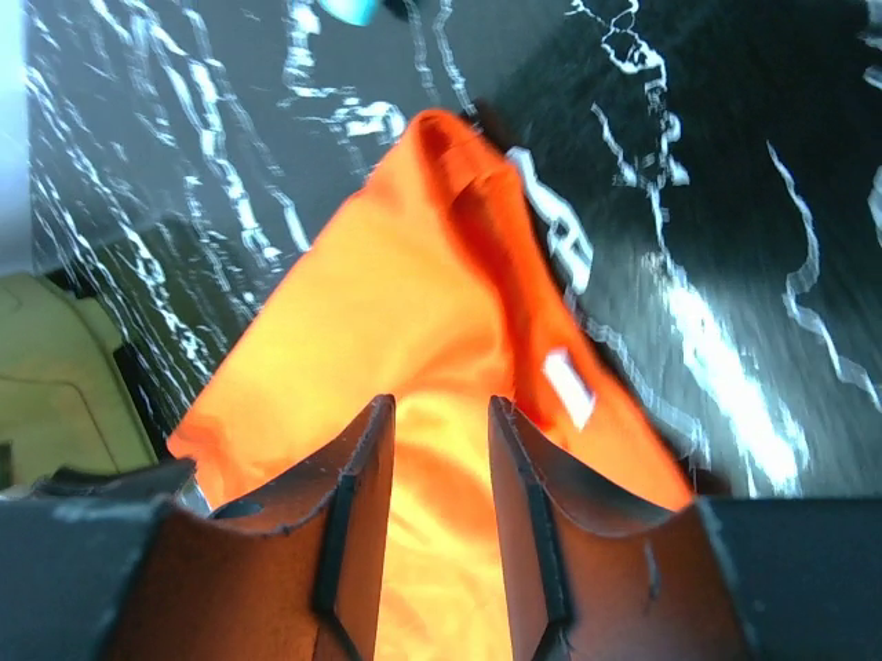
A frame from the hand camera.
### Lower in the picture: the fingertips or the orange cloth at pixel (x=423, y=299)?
the fingertips

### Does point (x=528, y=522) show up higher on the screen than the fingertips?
no

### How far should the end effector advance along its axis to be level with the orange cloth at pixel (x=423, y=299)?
7.2 centimetres

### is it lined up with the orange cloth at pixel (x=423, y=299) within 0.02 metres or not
no

